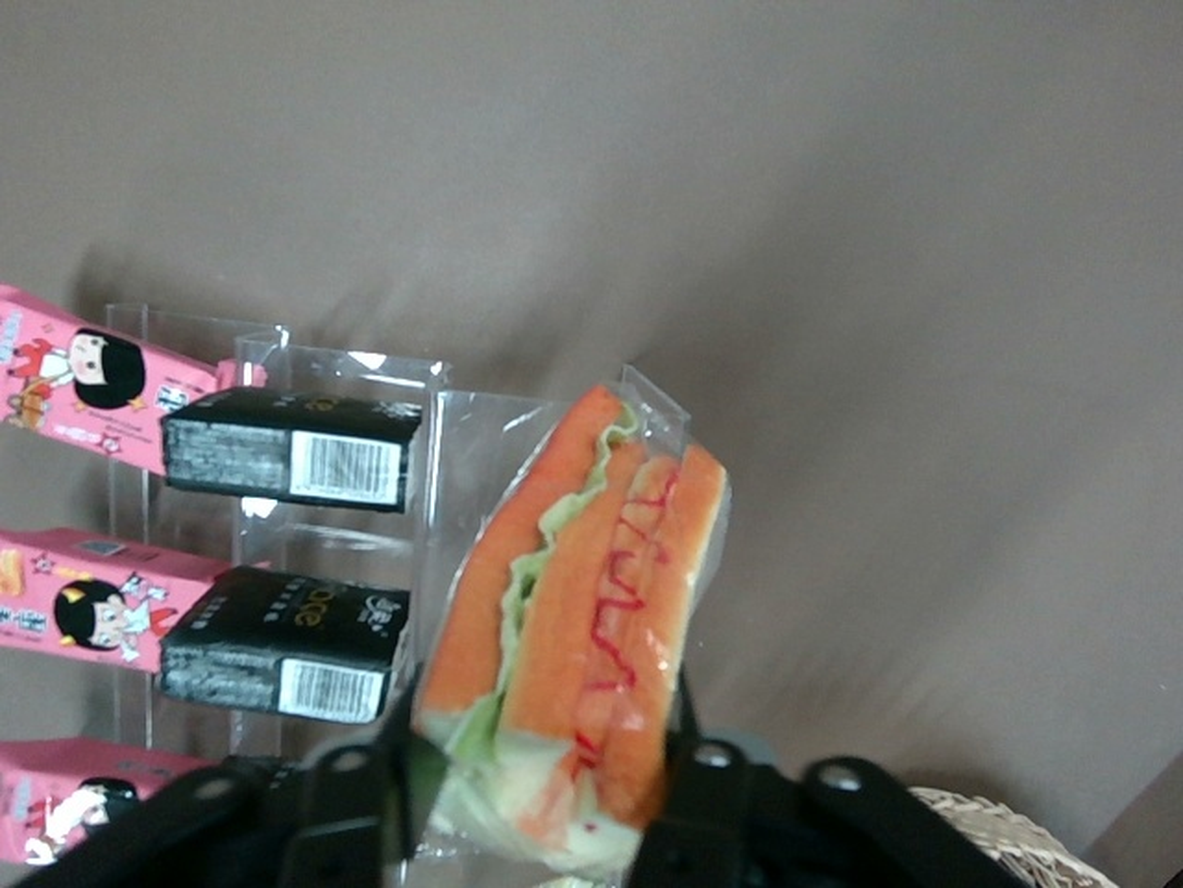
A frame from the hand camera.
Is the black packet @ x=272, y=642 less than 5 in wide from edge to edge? yep
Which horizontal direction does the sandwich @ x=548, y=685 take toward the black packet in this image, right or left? left
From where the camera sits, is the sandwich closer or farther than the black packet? closer
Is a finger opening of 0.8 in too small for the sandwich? yep
